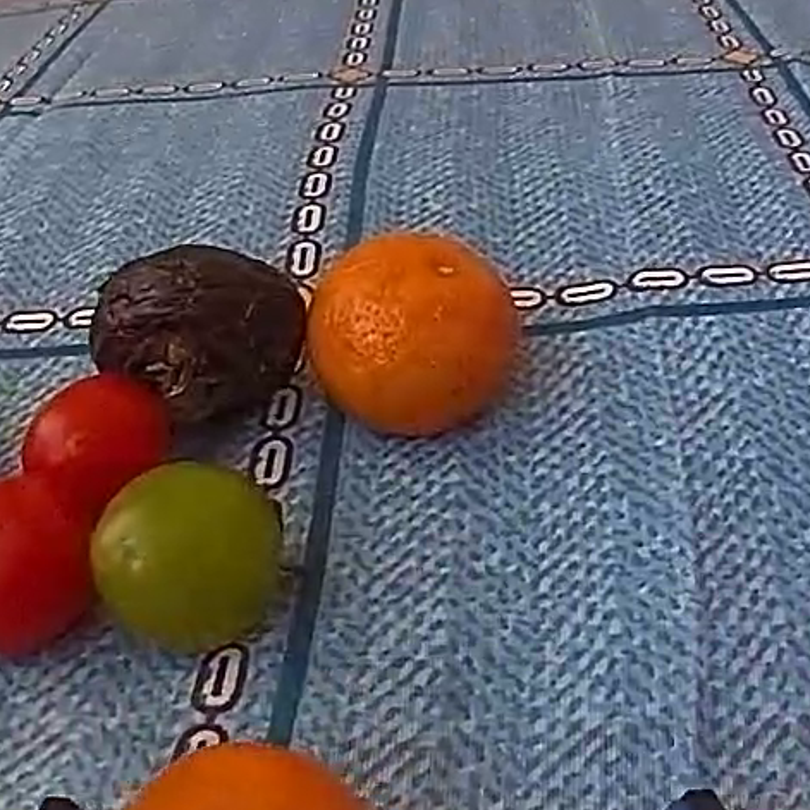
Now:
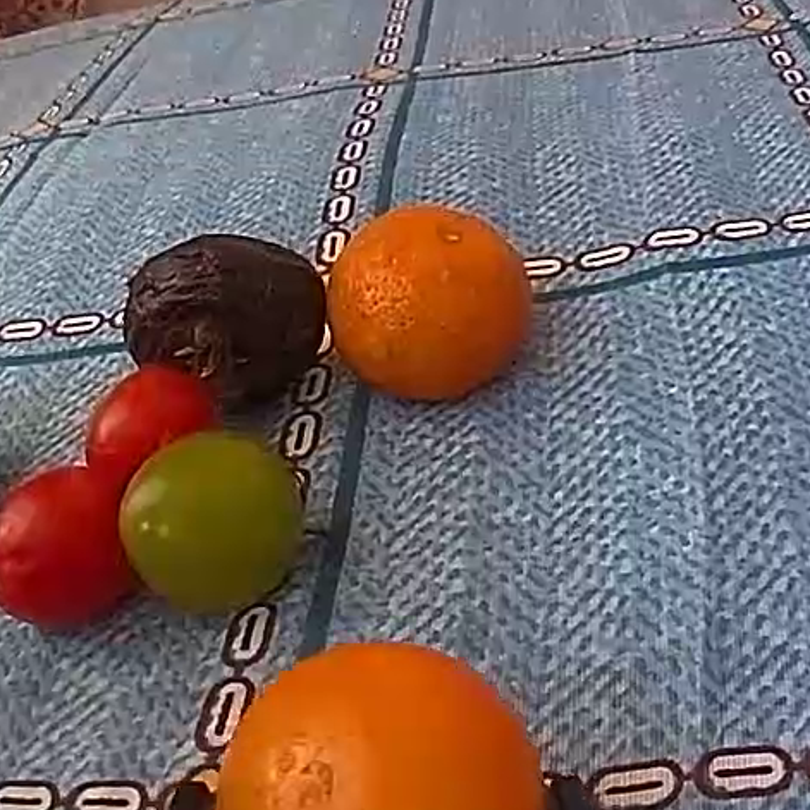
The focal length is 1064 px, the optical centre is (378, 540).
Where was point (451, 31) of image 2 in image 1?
[421, 36]
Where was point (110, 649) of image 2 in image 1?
[71, 684]
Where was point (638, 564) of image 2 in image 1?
[627, 626]
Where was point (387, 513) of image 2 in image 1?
[365, 554]
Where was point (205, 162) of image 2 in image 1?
[167, 155]
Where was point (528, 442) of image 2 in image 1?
[511, 487]
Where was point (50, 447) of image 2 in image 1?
[0, 456]
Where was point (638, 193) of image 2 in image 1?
[621, 227]
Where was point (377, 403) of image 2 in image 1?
[351, 433]
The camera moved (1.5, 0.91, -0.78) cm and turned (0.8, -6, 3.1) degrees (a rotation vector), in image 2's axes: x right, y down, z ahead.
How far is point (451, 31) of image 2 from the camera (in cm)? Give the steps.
In image 1: (421, 36)
Lens distortion: too large to triangulate
Estimated depth ≈ 34.6 cm
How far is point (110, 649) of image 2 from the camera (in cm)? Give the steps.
In image 1: (71, 684)
Lens distortion: too large to triangulate
Estimated depth ≈ 17.7 cm
